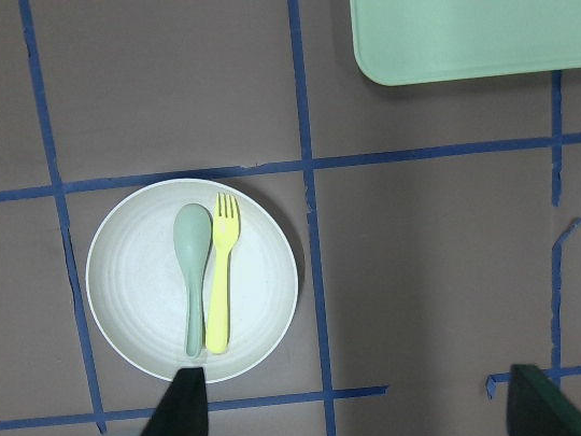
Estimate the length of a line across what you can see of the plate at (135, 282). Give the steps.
Physical size ≈ 20.3 cm
Edges: (86, 280), (297, 280)
Apparent size = 297 - 86 = 211 px
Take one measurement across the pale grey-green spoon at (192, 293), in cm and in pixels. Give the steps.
Physical size ≈ 15.1 cm
Edges: (192, 204), (192, 355)
Apparent size = 355 - 204 = 151 px
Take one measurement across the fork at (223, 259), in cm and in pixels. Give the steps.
Physical size ≈ 15.8 cm
Edges: (218, 353), (228, 195)
Apparent size = √((228 - 218)² + (353 - 195)²) = 158 px
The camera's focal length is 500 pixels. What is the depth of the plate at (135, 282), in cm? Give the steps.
Distance = focal length × physical size / apparent size = 500 × 20.3 / 211 = 48.1 cm
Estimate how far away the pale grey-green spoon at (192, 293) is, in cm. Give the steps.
Distance = focal length × physical size / apparent size = 500 × 15.1 / 151 = 50.0 cm
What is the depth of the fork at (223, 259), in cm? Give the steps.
Distance = focal length × physical size / apparent size = 500 × 15.8 / 158 = 50.0 cm
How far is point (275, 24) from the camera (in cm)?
46.3
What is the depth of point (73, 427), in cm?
53.6
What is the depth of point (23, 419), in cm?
53.1
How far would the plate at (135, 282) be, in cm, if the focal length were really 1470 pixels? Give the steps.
Distance = focal length × physical size / apparent size = 1470 × 20.3 / 211 = 141.4 cm
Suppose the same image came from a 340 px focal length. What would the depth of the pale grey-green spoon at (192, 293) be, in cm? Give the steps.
Distance = focal length × physical size / apparent size = 340 × 15.1 / 151 = 34.0 cm
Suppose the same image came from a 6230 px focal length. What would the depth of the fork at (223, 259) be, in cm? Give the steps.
Distance = focal length × physical size / apparent size = 6230 × 15.8 / 158 = 623.0 cm
